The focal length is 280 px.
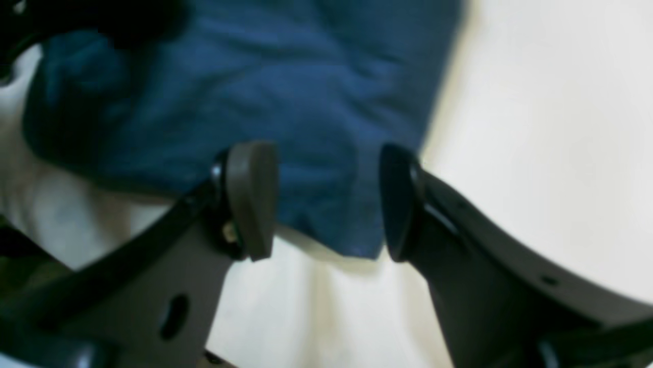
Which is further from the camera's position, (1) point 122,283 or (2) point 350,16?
(2) point 350,16

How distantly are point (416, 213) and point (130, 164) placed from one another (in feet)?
0.594

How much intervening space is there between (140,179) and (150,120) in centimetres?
3.9

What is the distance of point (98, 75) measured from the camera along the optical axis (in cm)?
18.3

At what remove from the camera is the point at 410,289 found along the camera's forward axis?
0.527 feet

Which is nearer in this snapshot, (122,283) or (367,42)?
(122,283)

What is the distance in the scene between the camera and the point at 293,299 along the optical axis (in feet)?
0.539

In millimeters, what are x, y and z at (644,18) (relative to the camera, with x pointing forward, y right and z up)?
(162, 189, 99)

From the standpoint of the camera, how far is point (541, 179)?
6.30 inches

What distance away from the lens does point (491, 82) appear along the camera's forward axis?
0.541 feet

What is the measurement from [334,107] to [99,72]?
0.158 m

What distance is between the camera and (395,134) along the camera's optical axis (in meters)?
0.168

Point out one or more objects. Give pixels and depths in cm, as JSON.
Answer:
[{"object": "shirt", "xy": [306, 102], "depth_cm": 17.8}]

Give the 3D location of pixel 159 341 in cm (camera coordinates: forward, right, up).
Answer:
(6.2, -3.7, -3.5)

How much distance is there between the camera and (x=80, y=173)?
0.584ft

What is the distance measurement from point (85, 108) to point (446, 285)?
0.232 meters

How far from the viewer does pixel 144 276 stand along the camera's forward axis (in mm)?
57
